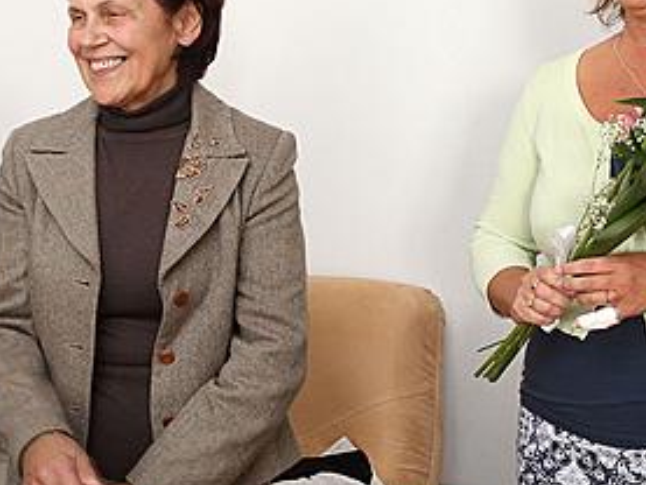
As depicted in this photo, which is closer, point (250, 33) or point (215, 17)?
point (215, 17)

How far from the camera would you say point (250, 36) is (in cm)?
356

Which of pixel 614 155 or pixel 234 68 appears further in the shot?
pixel 234 68

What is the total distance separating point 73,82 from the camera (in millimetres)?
3747

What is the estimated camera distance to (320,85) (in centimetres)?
352

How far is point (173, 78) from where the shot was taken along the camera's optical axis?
229 centimetres

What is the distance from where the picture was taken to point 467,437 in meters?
3.44

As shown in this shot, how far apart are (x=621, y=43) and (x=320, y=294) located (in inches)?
45.4

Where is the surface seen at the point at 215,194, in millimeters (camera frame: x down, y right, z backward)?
(-66, -147, -2197)

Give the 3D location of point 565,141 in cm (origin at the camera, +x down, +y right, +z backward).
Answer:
(-14, 34, -233)

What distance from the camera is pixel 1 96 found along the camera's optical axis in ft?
12.6

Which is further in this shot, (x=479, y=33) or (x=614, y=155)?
(x=479, y=33)

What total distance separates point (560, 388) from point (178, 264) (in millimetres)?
560

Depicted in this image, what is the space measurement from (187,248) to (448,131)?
1.35 m

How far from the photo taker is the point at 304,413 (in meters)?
3.31

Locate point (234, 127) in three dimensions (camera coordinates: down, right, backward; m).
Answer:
(-0.16, -0.12, -2.26)

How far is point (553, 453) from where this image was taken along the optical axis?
2293mm

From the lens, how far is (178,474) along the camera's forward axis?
6.92 feet

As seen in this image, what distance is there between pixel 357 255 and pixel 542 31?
62cm

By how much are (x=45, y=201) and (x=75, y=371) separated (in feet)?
0.80

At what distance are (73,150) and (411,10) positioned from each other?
4.43 feet
